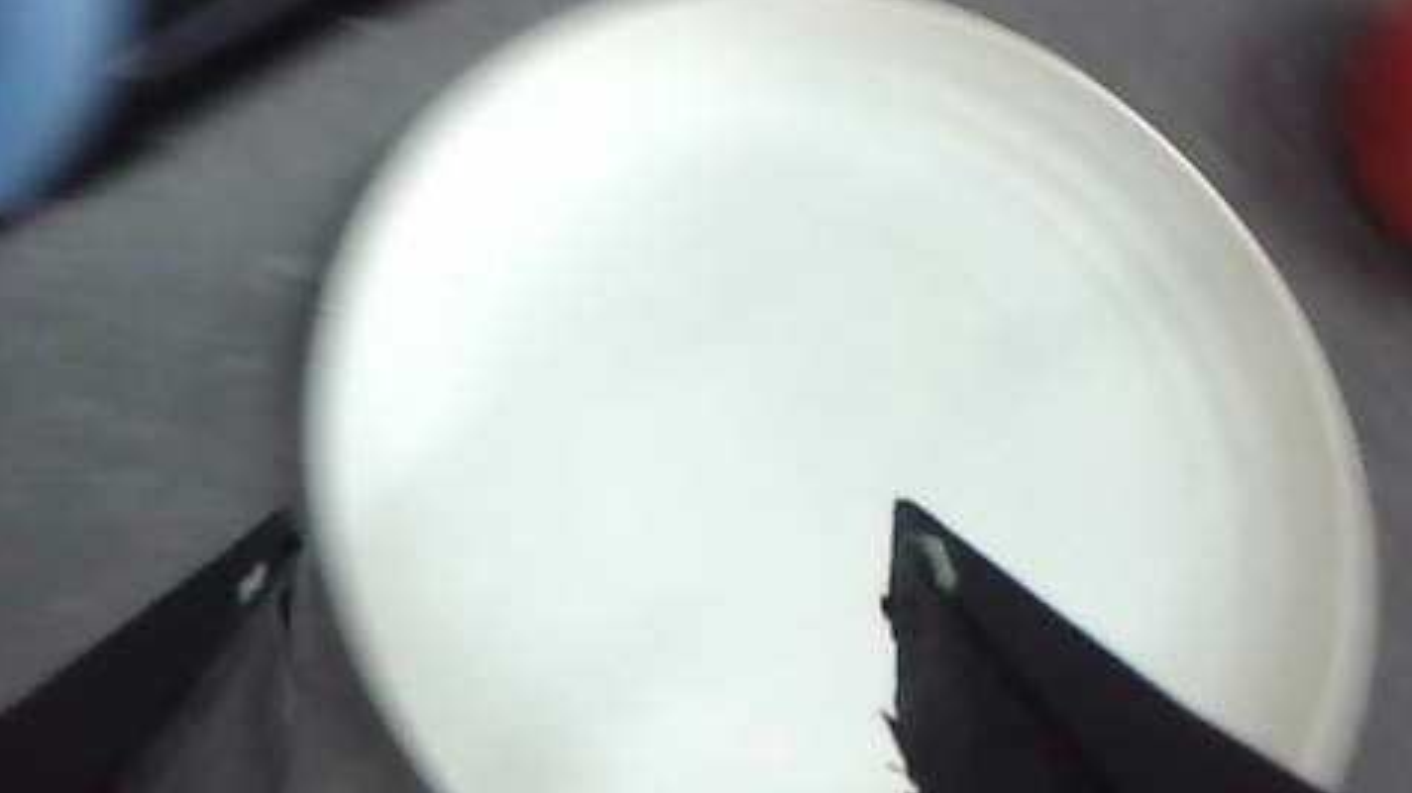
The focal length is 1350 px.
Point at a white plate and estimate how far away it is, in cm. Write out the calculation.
Location: (753, 256)
Edges: (350, 634), (1274, 272)
Span in pixels = sqrt((1274 - 350)^2 + (634 - 272)^2) = 992 px
Real span ≈ 20.8 cm
Distance from the camera = focal length * real span / span in pixels = 1350 * 20.8 / 992 = 28.3 cm
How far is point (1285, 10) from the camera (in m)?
0.350
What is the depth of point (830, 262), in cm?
30.8
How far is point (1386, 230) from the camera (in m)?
0.325
